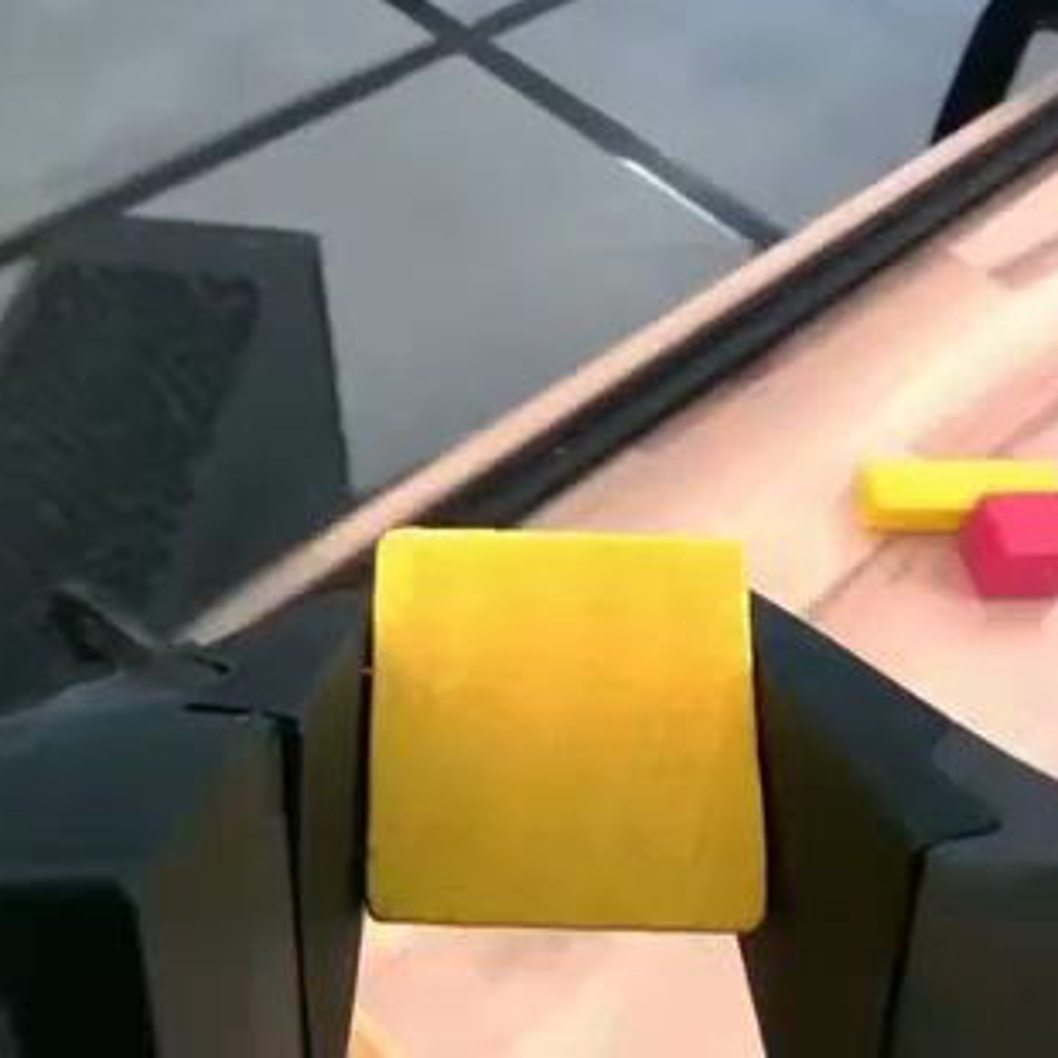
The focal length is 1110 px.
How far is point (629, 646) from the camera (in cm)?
9.5
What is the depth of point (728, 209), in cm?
186.3
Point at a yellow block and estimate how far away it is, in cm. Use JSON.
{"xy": [561, 715], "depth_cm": 9.5}
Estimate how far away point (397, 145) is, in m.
2.013
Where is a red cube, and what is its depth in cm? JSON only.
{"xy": [1022, 540], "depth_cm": 39.2}
